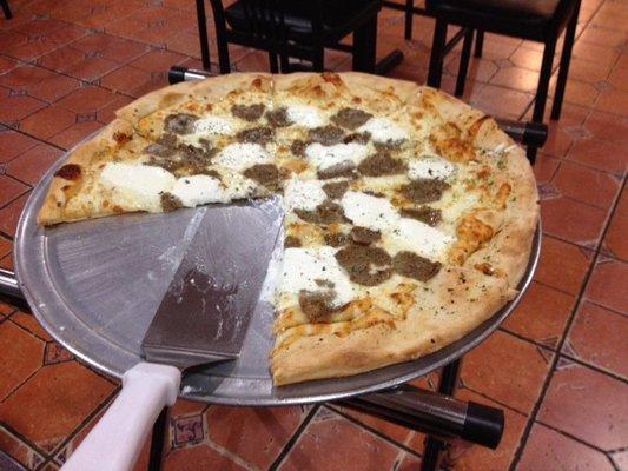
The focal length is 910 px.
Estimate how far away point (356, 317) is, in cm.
80.2
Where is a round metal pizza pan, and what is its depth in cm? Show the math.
Position in the image: (132, 284)
Opposite edges: (15, 263), (461, 355)
Apparent size = √((461 − 15)² + (355 − 263)²) = 455 px
Actual size ≈ 39.0 cm
Distance from the camera = focal length × actual size ÷ apparent size = 910 × 39.0 ÷ 455 = 78.0 cm
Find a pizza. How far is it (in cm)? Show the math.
Position in the image: (345, 204)
Opposite edges: (94, 137), (526, 260)
Apparent size = √((526 − 94)² + (260 − 137)²) = 449 px
Actual size ≈ 45.2 cm
Distance from the camera = focal length × actual size ÷ apparent size = 910 × 45.2 ÷ 449 = 91.6 cm
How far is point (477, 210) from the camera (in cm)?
89.8
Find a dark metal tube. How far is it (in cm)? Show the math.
Position in the image: (434, 415)
Opposite edges: (338, 402), (502, 429)
Apparent size = √((502 − 338)² + (429 − 402)²) = 166 px
Actual size ≈ 12.7 cm
Distance from the camera = focal length × actual size ÷ apparent size = 910 × 12.7 ÷ 166 = 69.6 cm
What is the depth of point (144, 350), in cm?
73.2
